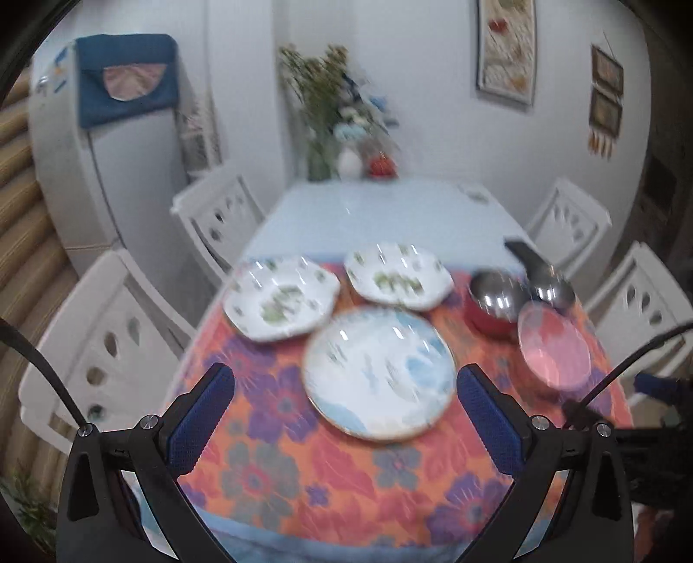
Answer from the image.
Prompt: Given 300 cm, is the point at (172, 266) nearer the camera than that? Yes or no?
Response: Yes

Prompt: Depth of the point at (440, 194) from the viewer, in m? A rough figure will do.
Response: 0.85

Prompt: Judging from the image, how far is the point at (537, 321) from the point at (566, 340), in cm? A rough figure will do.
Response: 7

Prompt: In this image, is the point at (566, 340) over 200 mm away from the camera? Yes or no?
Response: Yes

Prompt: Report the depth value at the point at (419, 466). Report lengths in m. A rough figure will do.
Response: 0.24

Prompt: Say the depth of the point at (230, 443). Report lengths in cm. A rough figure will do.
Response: 26

